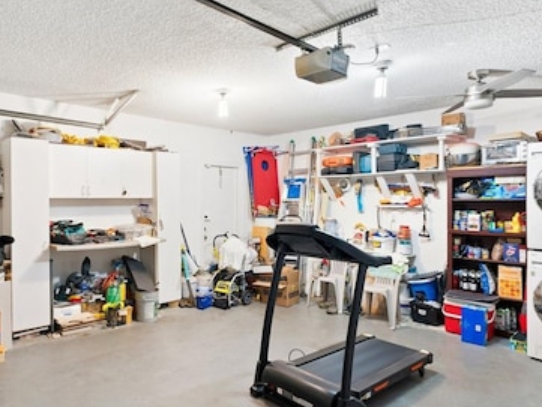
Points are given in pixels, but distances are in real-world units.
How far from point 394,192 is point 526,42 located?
2.63 metres

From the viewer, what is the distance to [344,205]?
6163 millimetres

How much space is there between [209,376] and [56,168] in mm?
2761

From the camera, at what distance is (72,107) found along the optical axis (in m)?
4.34

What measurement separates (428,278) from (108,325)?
12.8ft

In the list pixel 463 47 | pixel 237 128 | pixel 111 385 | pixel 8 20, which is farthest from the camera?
pixel 237 128

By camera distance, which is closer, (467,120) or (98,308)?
(98,308)

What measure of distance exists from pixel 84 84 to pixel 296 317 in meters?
3.77

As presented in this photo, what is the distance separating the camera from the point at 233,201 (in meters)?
6.67

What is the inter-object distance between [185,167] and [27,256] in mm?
2746

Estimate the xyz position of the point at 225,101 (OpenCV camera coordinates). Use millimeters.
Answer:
(-538, -1134, 4179)

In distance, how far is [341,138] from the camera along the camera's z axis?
235 inches

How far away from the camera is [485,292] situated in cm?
486

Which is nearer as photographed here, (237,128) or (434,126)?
(434,126)

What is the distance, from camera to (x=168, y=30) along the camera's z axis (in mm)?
2588

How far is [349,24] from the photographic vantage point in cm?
271

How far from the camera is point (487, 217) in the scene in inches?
193

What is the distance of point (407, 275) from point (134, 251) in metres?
3.56

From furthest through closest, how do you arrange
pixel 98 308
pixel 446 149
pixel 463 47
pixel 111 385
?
pixel 446 149, pixel 98 308, pixel 463 47, pixel 111 385

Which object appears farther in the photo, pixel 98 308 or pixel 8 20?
pixel 98 308

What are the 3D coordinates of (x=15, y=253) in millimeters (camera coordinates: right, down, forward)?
(-2641, 517, 3463)

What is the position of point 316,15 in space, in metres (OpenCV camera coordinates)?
(0.26, -1.22, 2.56)

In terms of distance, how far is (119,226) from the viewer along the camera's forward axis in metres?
4.81
